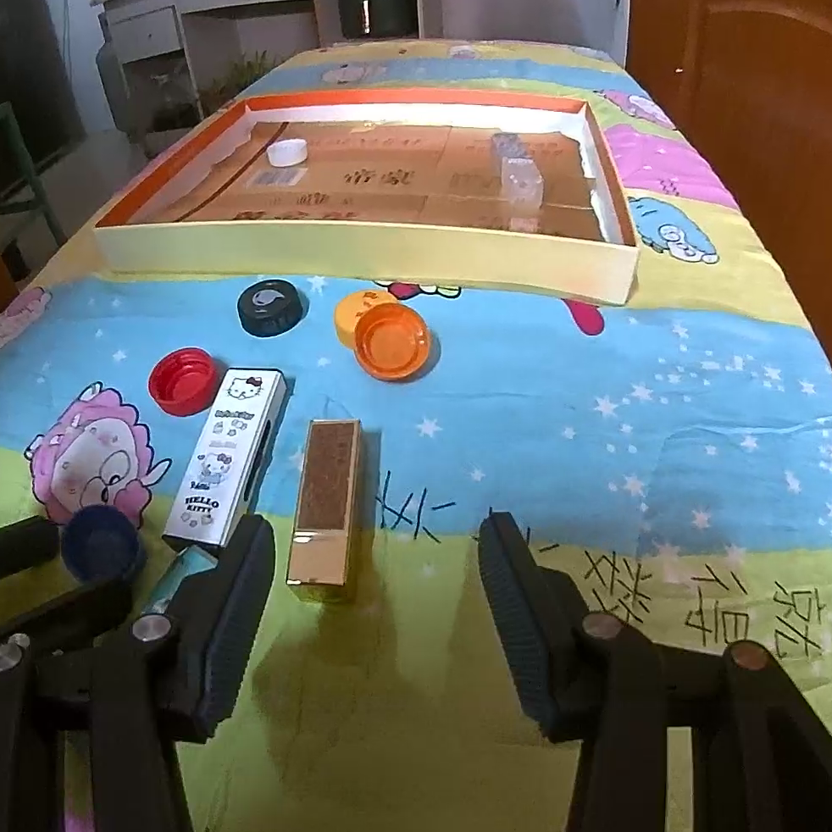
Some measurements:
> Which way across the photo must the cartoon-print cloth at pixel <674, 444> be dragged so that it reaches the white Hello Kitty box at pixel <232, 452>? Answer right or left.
left
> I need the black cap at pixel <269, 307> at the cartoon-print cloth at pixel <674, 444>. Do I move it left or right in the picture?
right
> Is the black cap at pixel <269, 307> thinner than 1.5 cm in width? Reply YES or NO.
NO
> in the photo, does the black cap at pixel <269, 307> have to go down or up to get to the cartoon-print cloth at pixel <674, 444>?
down
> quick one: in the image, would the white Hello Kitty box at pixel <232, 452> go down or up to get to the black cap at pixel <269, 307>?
up
